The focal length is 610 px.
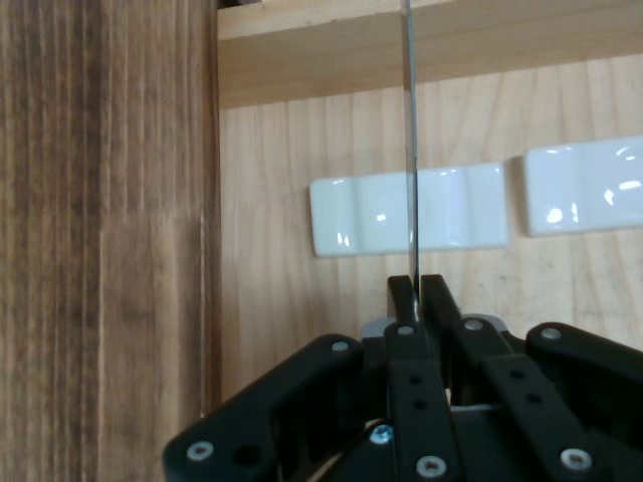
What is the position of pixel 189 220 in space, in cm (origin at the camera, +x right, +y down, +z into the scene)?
(-5.6, -0.8, 25.6)

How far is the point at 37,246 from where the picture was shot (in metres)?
0.28

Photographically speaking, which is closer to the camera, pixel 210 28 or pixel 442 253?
pixel 210 28

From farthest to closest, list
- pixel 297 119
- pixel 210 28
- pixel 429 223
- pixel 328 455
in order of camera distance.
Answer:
pixel 297 119 → pixel 429 223 → pixel 210 28 → pixel 328 455

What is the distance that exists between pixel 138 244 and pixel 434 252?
6.16 inches

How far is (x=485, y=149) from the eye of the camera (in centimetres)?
33.0

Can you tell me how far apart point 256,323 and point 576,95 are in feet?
0.70

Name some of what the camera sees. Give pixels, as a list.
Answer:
- thin knife (409, 142)

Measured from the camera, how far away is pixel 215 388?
25.3 cm

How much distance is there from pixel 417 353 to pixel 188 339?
13.6cm

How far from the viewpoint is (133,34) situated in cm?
27.4

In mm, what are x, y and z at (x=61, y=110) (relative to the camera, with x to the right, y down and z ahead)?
(-119, -59, 280)

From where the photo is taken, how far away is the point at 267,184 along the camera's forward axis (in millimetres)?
363

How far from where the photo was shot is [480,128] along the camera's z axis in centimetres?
33.3

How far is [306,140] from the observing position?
0.36 meters

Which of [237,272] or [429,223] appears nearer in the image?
[429,223]

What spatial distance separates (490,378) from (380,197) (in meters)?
0.21

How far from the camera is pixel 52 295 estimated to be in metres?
0.27
